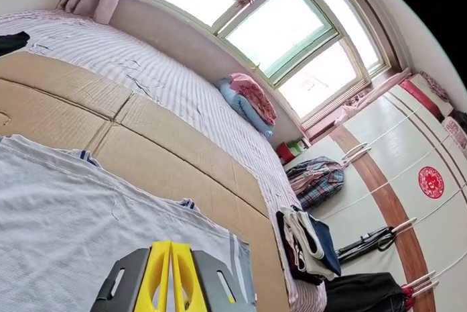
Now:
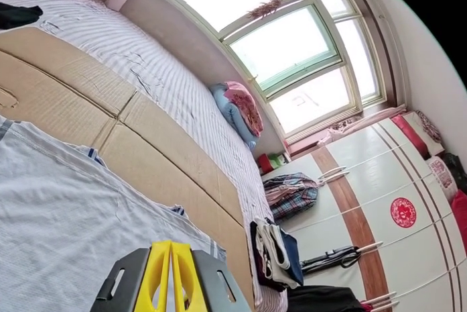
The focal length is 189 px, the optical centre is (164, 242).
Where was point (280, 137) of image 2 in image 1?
[296, 123]
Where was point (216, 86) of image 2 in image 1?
[221, 81]
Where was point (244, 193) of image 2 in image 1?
[266, 183]
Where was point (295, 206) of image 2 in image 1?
[323, 191]
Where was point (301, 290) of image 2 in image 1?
[339, 281]
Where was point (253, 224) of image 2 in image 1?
[279, 214]
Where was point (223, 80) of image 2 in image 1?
[227, 74]
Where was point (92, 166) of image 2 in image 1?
[84, 168]
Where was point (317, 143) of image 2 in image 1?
[334, 123]
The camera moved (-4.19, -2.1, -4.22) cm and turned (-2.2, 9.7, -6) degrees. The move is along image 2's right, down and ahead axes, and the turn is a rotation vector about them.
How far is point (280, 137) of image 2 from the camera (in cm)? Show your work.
Same point in image 1: (296, 123)
Lens distortion: too large to triangulate
Depth ~ 211.1 cm
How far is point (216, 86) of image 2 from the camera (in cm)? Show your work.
Same point in image 1: (221, 81)
Lens distortion: too large to triangulate
Depth ~ 157.4 cm
